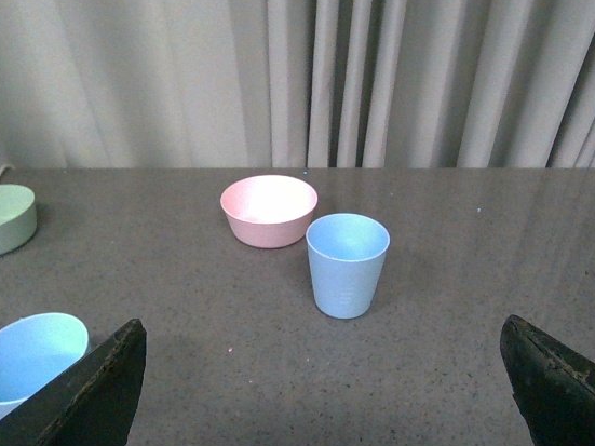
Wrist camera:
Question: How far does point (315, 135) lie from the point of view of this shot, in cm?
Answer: Roughly 68.2 centimetres.

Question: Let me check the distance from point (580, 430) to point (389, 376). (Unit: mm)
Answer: Roughly 304 millimetres.

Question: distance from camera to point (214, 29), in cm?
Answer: Roughly 59.5 centimetres.

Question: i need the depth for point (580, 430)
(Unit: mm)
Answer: Roughly 76 millimetres.

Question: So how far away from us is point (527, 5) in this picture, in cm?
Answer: Roughly 56.7 centimetres.

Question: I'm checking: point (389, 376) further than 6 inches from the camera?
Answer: Yep.

